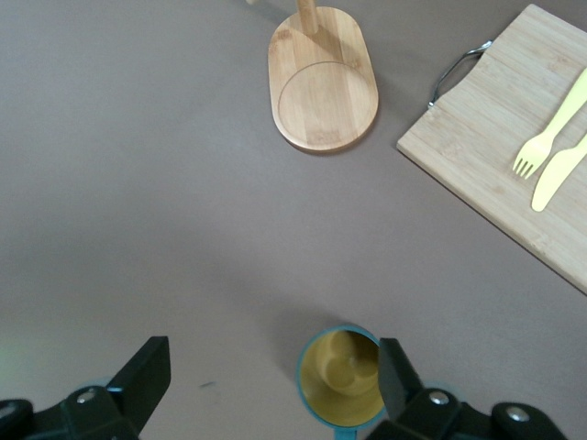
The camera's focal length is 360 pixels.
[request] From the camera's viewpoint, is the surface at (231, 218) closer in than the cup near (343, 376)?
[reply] No
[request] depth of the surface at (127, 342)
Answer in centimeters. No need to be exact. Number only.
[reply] 44
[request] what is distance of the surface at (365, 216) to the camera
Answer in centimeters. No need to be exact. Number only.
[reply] 42
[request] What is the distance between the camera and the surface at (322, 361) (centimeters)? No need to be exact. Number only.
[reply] 39
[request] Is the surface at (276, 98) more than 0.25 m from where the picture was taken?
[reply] Yes
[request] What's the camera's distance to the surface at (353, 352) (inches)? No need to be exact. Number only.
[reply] 15
